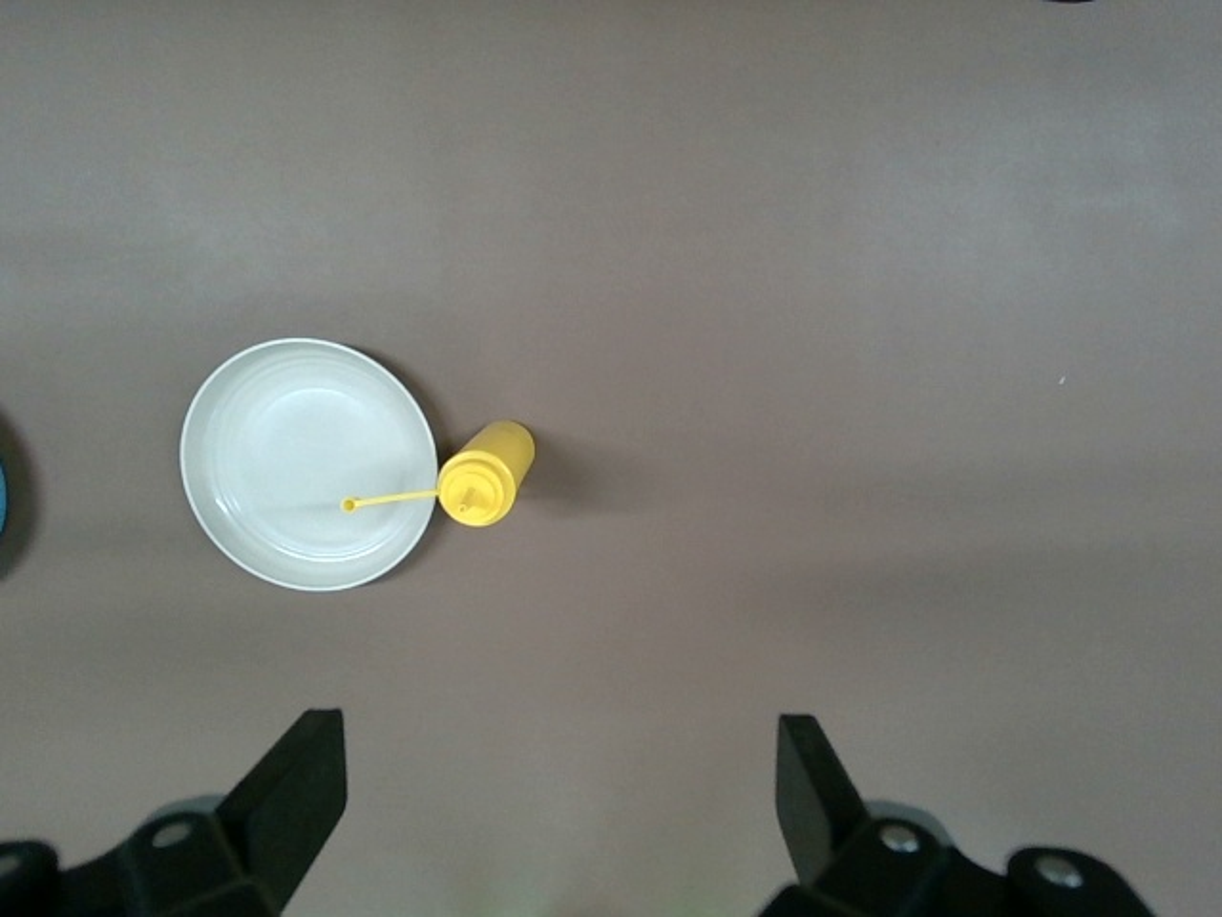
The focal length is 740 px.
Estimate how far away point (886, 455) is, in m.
0.587
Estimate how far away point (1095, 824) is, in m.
0.650
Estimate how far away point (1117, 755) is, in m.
0.636
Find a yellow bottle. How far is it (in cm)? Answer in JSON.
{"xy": [482, 478], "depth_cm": 43.9}
